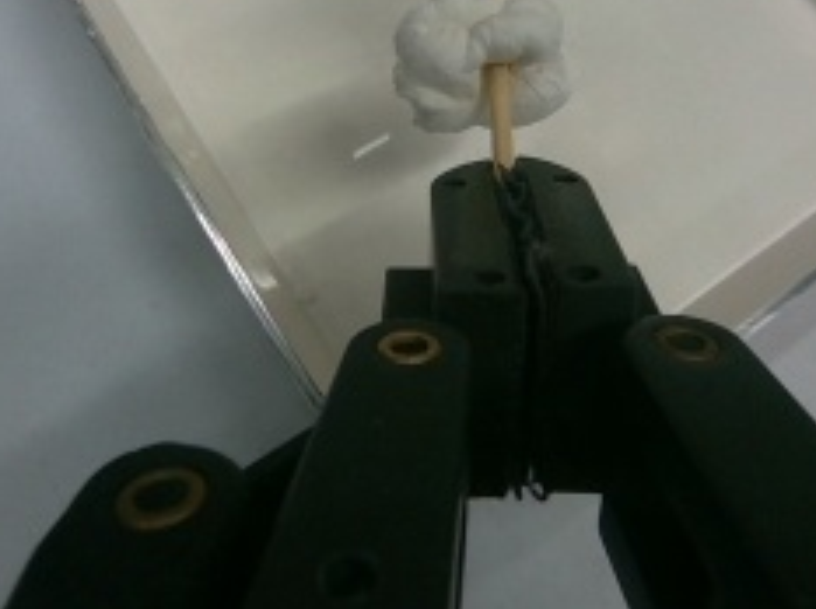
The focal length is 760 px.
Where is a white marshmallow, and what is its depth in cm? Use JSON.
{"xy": [474, 29], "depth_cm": 8.7}
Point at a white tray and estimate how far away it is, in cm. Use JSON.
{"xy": [768, 120], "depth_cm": 16.1}
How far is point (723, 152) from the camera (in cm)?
15.6
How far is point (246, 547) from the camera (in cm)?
5.8
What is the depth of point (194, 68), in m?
0.15
